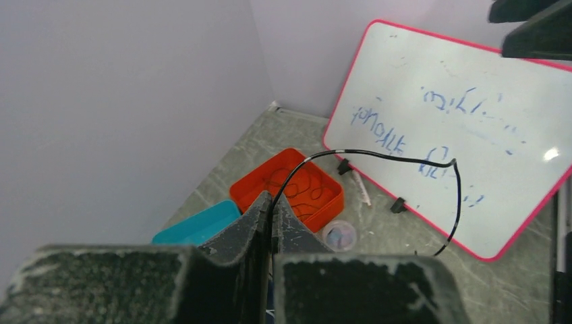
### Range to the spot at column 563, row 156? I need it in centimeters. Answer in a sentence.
The distance from the camera to the spot at column 563, row 156 is 39 cm.

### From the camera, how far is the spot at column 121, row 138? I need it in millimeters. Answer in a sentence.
The camera sees the spot at column 121, row 138 at a depth of 536 mm.

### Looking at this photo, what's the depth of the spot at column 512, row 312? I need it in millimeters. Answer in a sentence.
Looking through the camera, the spot at column 512, row 312 is about 440 mm away.

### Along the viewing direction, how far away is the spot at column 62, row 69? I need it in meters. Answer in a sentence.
Looking through the camera, the spot at column 62, row 69 is about 0.43 m away.

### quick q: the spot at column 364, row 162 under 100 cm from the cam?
yes

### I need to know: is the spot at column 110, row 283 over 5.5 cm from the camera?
no

